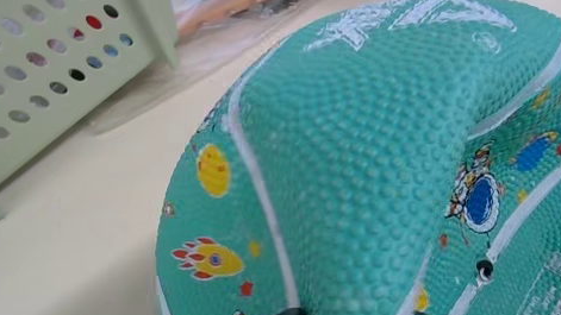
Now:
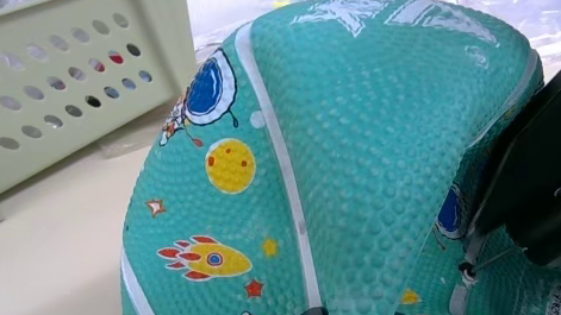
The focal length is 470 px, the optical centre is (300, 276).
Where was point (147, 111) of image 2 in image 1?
[131, 78]
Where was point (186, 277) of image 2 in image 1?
moved
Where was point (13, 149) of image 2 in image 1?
[3, 137]
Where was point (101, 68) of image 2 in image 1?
[80, 36]
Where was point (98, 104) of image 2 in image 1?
[81, 76]
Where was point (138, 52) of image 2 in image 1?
[116, 13]
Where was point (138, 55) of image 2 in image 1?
[116, 16]
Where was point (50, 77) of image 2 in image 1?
[30, 53]
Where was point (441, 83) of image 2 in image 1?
moved
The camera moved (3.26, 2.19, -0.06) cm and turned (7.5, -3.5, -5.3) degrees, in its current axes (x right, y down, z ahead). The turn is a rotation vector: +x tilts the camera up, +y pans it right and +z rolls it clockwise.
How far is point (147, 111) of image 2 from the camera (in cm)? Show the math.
In image 1: (131, 78)
Lens distortion: small
With the camera's turn undone = (131, 78) rotated by (-7.5, 3.5, 5.3) degrees = (185, 138)
Shift in x = 185 - 147 = 38 px
Pixels from centre = 185 - 300 = -115 px
Depth = (focal length · move right - pixels from centre · move ahead) / shift = (470 · 3.26 - (-115) · (-0.06)) / 38 = (1532.2 - 6.9) / 38 = 1525.3 / 38 = 40.1 cm
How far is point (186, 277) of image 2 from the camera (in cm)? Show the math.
In image 1: it moved, so can't triangulate
Estimated depth ≈ 11.6 cm
